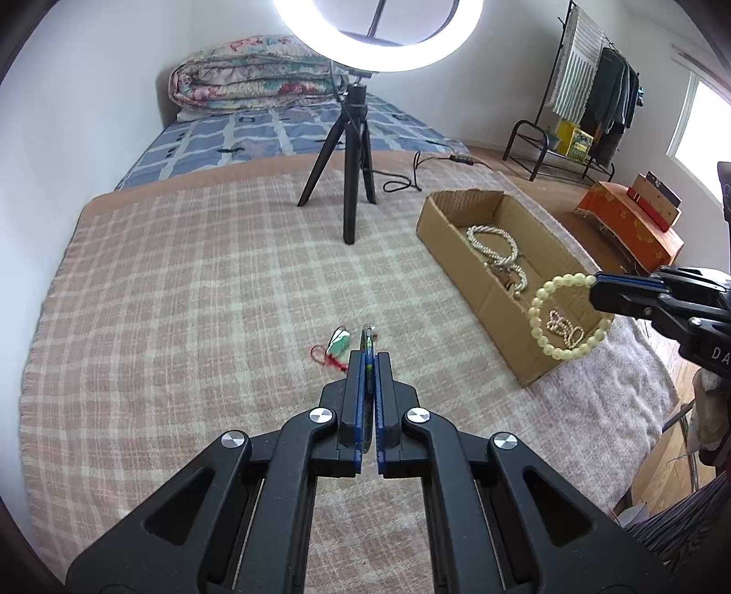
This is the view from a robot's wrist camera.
**What's the front-to-back distance from the point at 291,283 to the point at 236,167, relative to the camera, in cm? Round it.**
17

**Which one is more in the foreground, the point at 193,81 or the point at 203,352?**
point at 203,352

**How far away does the point at 137,282 sit from the point where this was shot, in cm? Round it.**
26

**what is distance of the point at 367,168 to the camera
Use cm. Round it.**
38

